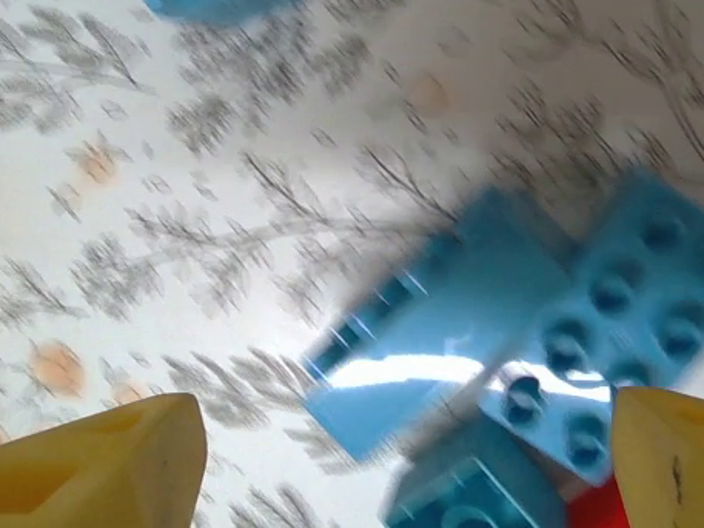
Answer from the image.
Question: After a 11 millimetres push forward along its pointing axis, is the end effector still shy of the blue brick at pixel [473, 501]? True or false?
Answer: True.

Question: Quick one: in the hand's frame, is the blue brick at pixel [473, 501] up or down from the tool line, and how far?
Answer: 54 millimetres down.

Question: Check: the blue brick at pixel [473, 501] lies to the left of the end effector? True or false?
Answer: False.

